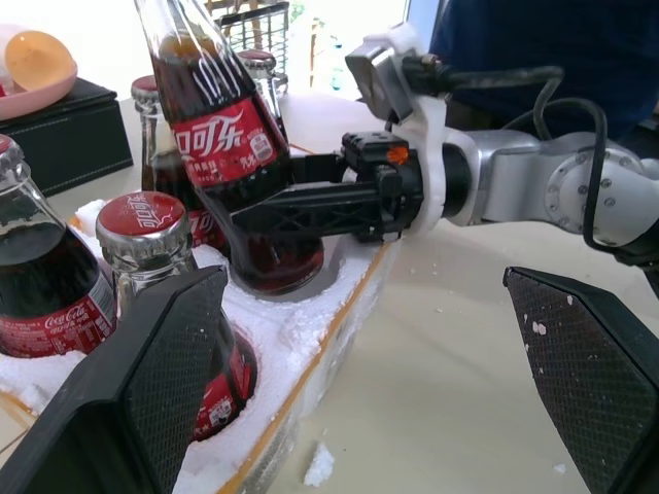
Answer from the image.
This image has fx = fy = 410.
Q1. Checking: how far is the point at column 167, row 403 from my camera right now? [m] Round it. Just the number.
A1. 0.07

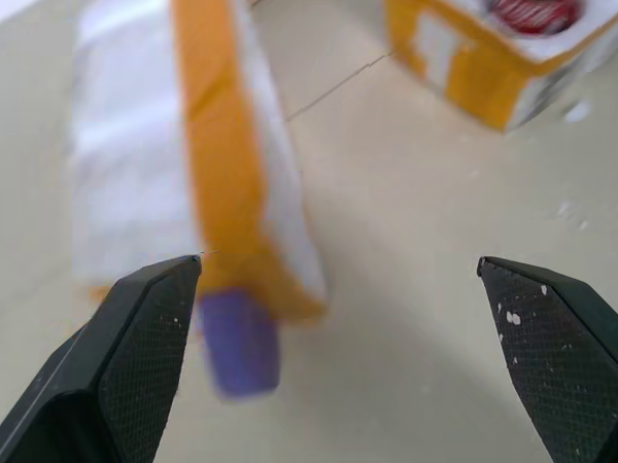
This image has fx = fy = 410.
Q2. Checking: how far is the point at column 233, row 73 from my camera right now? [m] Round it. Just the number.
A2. 0.19

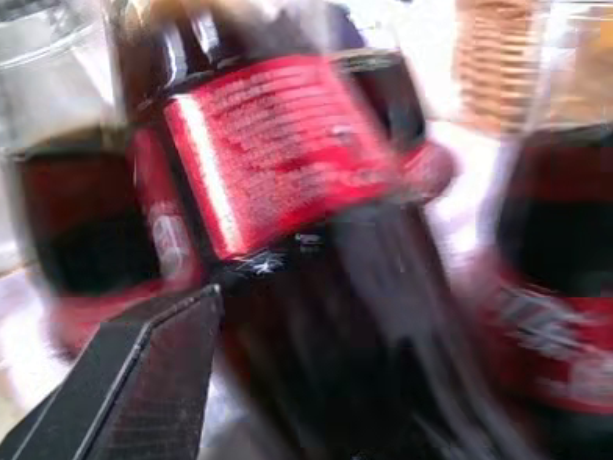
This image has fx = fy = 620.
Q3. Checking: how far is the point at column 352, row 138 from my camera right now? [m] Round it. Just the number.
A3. 0.12

